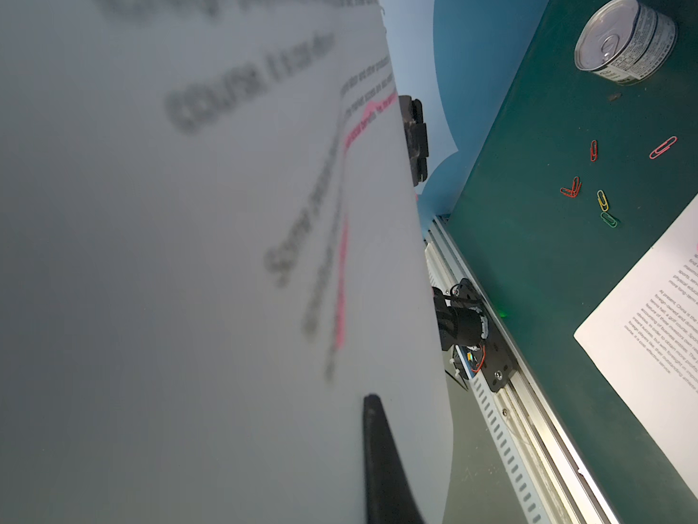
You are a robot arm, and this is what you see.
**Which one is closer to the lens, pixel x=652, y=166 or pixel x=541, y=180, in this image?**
pixel x=652, y=166

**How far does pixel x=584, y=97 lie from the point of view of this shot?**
44.3 cm

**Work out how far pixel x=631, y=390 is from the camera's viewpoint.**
34.9 cm

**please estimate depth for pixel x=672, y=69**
33.8 cm

